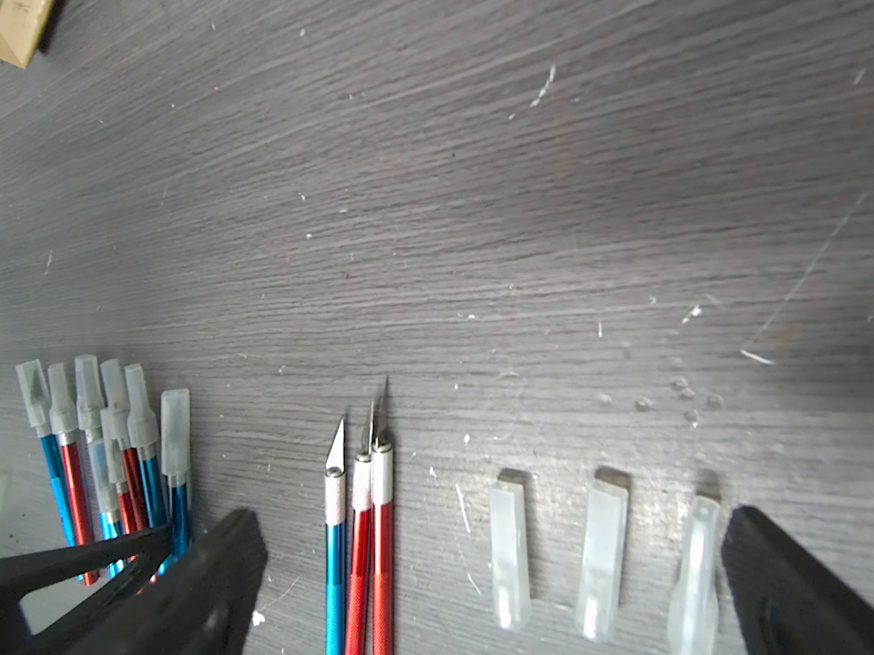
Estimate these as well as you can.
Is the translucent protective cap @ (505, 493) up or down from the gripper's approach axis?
down
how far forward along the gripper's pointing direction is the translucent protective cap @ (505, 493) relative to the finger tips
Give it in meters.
roughly 0.048 m
